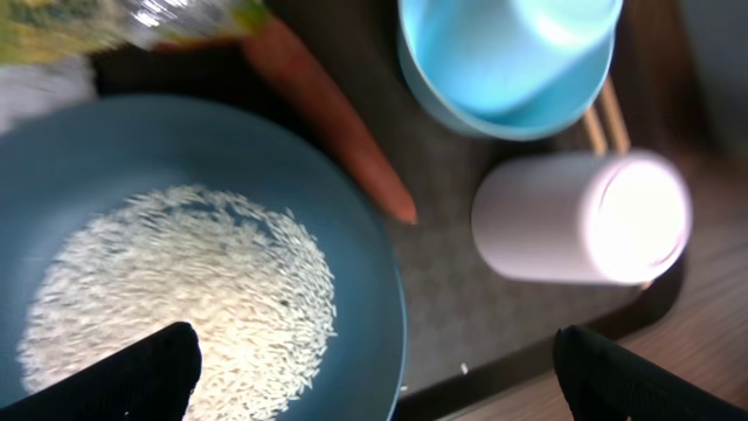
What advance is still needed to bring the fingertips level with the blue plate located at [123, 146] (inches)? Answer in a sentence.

The blue plate located at [123, 146] lies ahead of the gripper tips, along the gripper axis, by 3.9 inches.

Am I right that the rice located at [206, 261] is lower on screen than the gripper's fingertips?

No.

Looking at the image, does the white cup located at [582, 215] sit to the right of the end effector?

yes

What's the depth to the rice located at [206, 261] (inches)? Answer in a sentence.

The rice is at a depth of 7.7 inches.

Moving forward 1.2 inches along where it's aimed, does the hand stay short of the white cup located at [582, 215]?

yes

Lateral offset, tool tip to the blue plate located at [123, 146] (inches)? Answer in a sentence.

The sideways correction needed to align the end effector with the blue plate located at [123, 146] is 4.6 inches to the left.

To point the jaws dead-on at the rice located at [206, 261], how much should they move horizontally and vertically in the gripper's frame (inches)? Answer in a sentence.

The sideways and vertical offset from the gripper's axis to the rice located at [206, 261] is 3.5 inches to the left and 1.5 inches down.

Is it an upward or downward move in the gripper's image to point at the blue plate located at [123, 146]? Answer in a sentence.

For the jaws to point directly at the blue plate located at [123, 146], the camera frame direction is up.

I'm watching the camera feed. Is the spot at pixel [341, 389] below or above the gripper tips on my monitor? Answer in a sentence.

In the picture, the spot at pixel [341, 389] is below the gripper tips.

